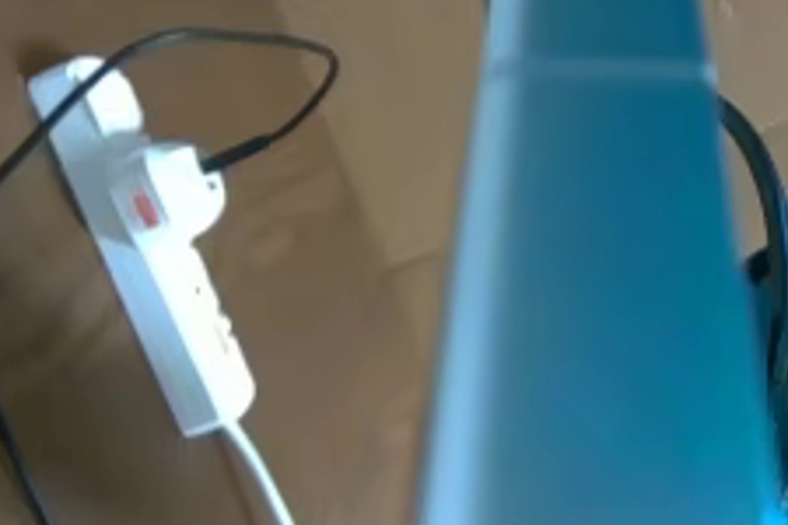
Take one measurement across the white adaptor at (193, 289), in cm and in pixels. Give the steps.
True span ~ 19.2 cm
Opposite edges: (99, 84), (247, 405)
Apparent span = sqrt((247 - 99)**2 + (405 - 84)**2) = 353 px
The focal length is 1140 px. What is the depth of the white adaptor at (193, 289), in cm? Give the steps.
Distance from the camera = focal length * true span / apparent span = 1140 * 19.2 / 353 = 62.0 cm
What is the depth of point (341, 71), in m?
1.015
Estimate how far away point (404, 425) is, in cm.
95.8
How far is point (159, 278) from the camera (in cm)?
60.0
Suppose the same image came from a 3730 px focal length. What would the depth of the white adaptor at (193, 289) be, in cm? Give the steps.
Distance from the camera = focal length * true span / apparent span = 3730 * 19.2 / 353 = 202.9 cm
